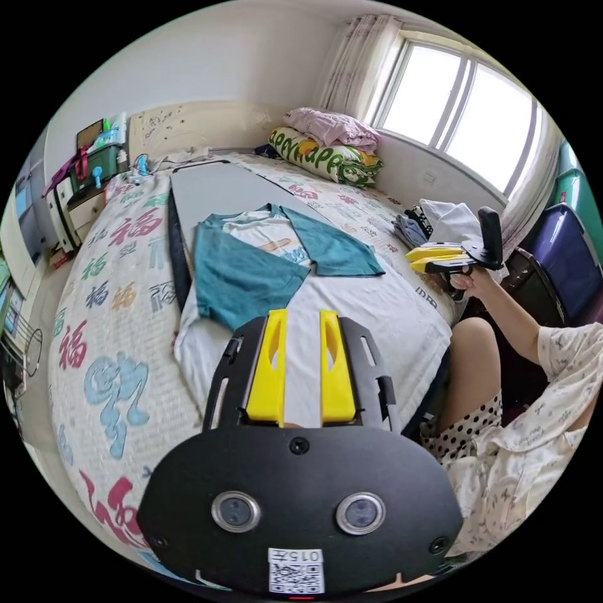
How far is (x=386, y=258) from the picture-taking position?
2.895 feet

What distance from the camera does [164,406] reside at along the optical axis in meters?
0.301

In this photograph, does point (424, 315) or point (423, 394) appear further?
point (424, 315)

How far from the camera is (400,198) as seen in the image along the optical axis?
1971 mm

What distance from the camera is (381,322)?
22.12 inches

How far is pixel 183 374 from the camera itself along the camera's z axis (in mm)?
357

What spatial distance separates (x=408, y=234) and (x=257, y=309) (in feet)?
3.663

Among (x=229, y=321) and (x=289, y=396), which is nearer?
(x=289, y=396)

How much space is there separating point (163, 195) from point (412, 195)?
2.752m

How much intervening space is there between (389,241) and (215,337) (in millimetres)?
1133

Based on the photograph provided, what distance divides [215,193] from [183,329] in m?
0.997

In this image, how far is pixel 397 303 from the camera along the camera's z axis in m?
0.642

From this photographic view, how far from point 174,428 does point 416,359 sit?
72.7 cm

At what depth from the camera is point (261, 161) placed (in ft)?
6.197

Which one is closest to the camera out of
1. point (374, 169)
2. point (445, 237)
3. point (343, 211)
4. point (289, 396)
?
point (289, 396)

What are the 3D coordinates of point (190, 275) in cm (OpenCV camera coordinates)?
(-38.0, -10.9, 51.8)

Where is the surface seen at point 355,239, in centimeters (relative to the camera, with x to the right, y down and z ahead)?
(25.9, -33.3, 80.3)

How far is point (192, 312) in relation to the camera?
0.436 metres

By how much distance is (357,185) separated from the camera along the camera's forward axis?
1.955m

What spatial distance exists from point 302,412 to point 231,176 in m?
1.729

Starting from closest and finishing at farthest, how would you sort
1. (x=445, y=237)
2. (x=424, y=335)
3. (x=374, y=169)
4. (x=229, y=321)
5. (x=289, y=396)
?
1. (x=289, y=396)
2. (x=229, y=321)
3. (x=424, y=335)
4. (x=445, y=237)
5. (x=374, y=169)

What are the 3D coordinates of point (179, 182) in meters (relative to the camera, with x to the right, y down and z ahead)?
(-1.046, -1.061, 1.042)

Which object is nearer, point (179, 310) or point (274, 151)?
point (179, 310)
